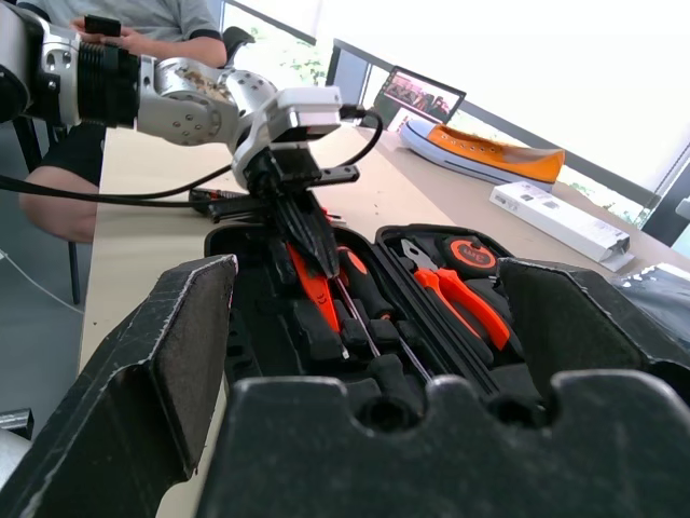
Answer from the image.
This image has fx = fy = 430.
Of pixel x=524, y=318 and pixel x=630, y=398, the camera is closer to pixel x=630, y=398.
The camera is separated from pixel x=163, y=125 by 33 cm.
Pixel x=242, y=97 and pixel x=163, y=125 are 6 cm apart.
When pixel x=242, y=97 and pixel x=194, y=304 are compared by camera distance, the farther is pixel x=242, y=97.
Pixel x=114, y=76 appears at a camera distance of 30 cm.
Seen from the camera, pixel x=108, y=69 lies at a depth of 30 cm.
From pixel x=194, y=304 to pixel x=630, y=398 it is 6 cm.
